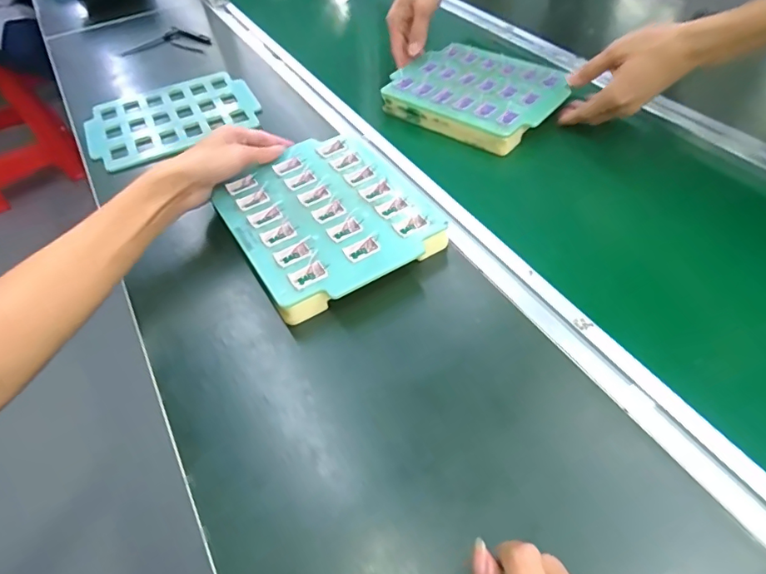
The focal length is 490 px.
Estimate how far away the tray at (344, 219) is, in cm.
48.9
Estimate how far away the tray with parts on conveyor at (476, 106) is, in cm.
65.9
